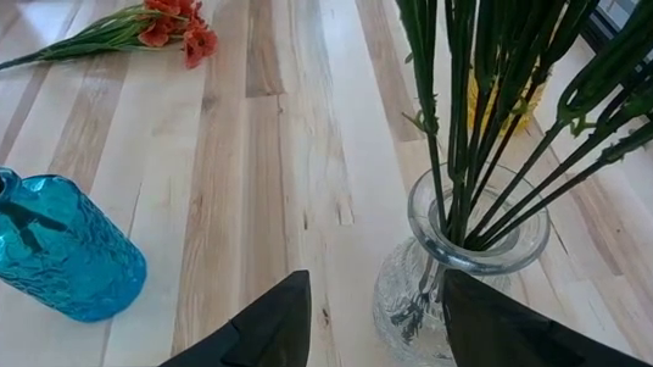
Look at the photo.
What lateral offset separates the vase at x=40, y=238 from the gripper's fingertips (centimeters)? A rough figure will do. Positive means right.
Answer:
-17
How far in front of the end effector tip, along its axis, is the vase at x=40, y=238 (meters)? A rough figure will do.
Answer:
0.09
